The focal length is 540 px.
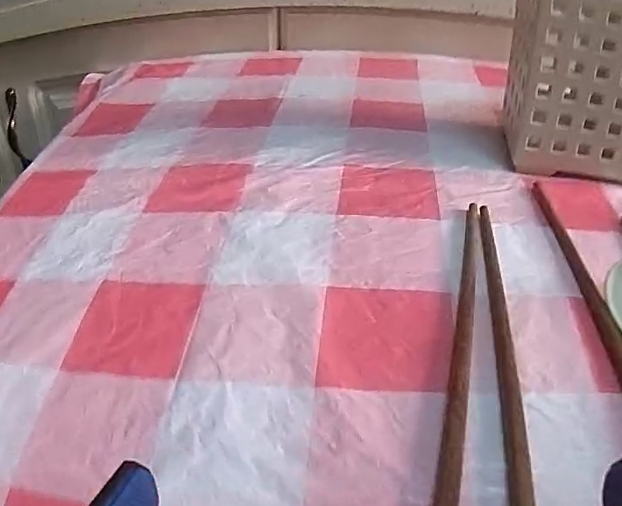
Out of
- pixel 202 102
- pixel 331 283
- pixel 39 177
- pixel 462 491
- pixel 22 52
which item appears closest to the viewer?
pixel 462 491

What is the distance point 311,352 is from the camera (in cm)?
21.4

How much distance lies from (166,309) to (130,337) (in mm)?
22

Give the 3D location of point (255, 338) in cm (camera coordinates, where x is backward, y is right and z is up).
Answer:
(-22.1, -2.3, -3.5)

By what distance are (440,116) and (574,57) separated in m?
0.14

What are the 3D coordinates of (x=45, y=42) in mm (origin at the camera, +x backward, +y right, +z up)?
(-545, -313, 249)

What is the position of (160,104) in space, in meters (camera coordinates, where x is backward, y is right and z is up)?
(-0.440, -0.130, 0.127)

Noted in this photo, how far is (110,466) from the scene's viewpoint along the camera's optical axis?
175 mm

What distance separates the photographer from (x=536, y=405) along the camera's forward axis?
0.19 m

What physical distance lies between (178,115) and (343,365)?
0.28 metres

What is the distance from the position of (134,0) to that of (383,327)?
0.46 m

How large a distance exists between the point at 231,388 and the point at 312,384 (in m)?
0.03

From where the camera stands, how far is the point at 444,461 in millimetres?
168

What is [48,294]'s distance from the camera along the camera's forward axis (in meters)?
0.25

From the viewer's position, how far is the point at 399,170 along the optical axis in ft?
1.08

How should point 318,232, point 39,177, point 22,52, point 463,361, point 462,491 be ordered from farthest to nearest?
1. point 22,52
2. point 39,177
3. point 318,232
4. point 463,361
5. point 462,491

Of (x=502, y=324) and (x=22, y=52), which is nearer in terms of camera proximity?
(x=502, y=324)

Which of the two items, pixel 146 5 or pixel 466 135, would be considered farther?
pixel 146 5

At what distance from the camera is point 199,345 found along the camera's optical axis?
8.62 inches

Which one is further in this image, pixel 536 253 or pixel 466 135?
pixel 466 135

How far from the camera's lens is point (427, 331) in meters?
0.22

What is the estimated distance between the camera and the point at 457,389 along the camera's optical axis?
19.3cm

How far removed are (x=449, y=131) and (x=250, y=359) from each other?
24.1 cm
